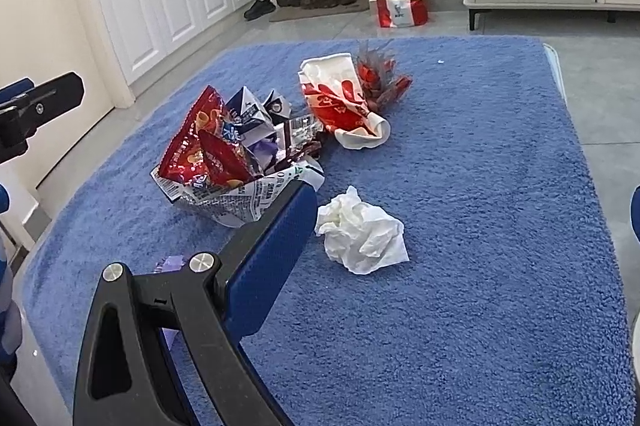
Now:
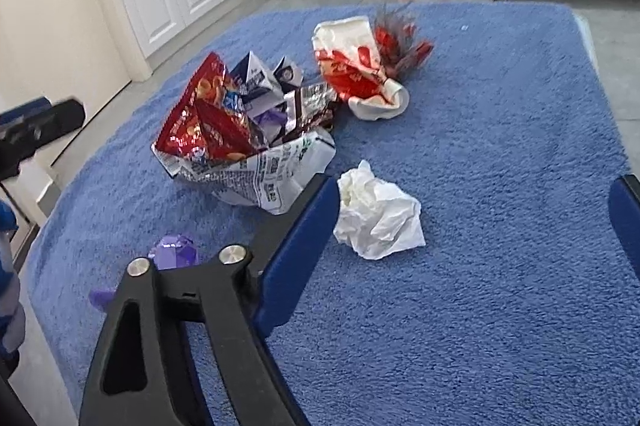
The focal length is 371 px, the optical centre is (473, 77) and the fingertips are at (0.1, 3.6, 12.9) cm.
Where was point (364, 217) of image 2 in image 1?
[353, 236]
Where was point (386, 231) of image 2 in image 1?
[373, 248]
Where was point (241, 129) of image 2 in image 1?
[238, 158]
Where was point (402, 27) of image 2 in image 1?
[382, 63]
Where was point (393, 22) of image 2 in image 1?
[374, 59]
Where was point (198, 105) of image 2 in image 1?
[200, 136]
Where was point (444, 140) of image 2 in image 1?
[423, 168]
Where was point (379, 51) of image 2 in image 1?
[361, 86]
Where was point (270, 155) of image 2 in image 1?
[265, 182]
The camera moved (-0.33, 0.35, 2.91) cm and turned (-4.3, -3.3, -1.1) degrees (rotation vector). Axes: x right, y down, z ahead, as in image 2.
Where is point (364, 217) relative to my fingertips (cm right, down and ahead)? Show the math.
Match in image 1: (353, 236)
Lens distortion: too large to triangulate
Depth ≈ 21.0 cm
Right of the camera ≈ -6.7 cm
Down from the camera ≈ 8.6 cm
Offset = (right, down, depth) - fingertips = (-6.7, 8.6, 21.0) - (0.1, 3.6, 12.9) = (-6.8, 5.0, 8.1) cm
Between the fingers? no
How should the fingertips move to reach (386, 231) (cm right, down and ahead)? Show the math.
Match in image 1: (373, 248)
Lens distortion: too large to triangulate
Depth ≈ 20.8 cm
Right of the camera ≈ -5.3 cm
Down from the camera ≈ 9.4 cm
Offset = (right, down, depth) - fingertips = (-5.3, 9.4, 20.8) - (0.1, 3.6, 12.9) = (-5.4, 5.8, 7.9) cm
Between the fingers? no
